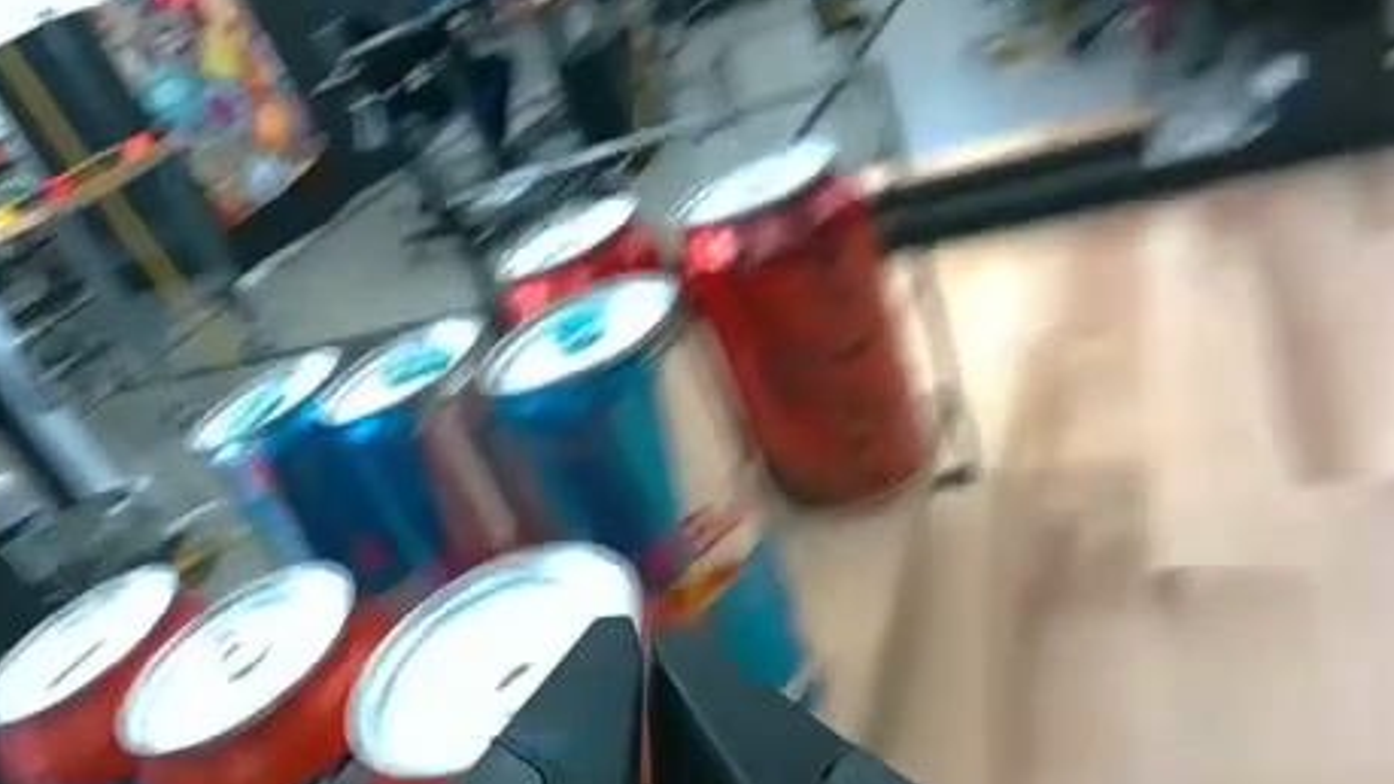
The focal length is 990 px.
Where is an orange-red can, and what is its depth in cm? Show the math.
Location: (487, 636)
Edges: (358, 764), (607, 550)
Size in pixels = √((607 - 358)² + (764 - 550)²) = 328 px
Real size ≈ 5.8 cm
Distance from the camera = focal length × real size / size in pixels = 990 × 5.8 / 328 = 17.5 cm
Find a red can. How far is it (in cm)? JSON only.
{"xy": [782, 241], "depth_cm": 31.2}
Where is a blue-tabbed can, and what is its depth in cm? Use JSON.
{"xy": [615, 417], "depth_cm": 23.5}
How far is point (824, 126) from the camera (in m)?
3.529
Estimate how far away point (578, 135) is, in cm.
448.6
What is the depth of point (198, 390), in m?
4.191
